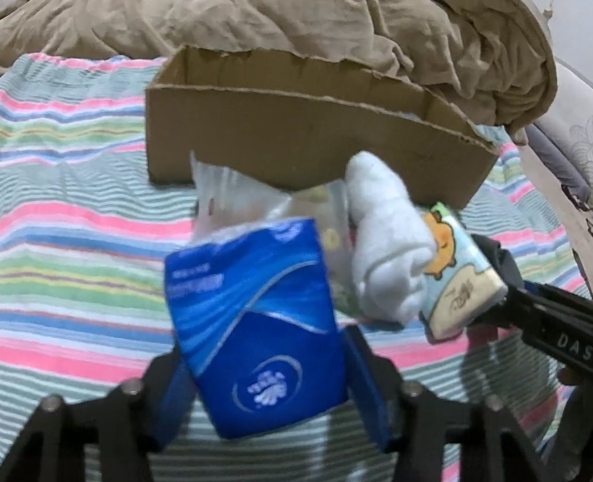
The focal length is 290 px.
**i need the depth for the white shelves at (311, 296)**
I don't see any white shelves in this image.

